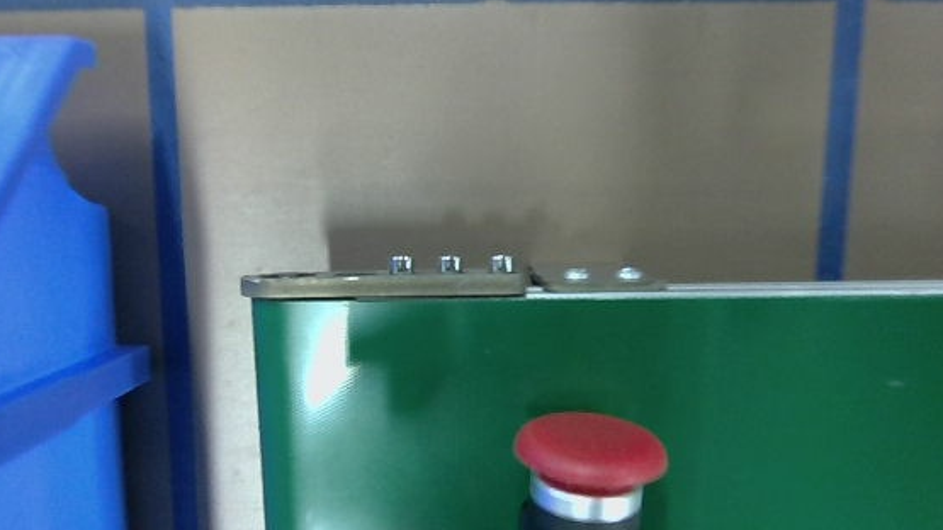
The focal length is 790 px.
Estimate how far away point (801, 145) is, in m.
0.275
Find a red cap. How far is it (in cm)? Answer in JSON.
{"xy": [583, 452], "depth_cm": 21.6}
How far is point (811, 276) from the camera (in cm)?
28.2
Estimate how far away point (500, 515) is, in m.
0.229
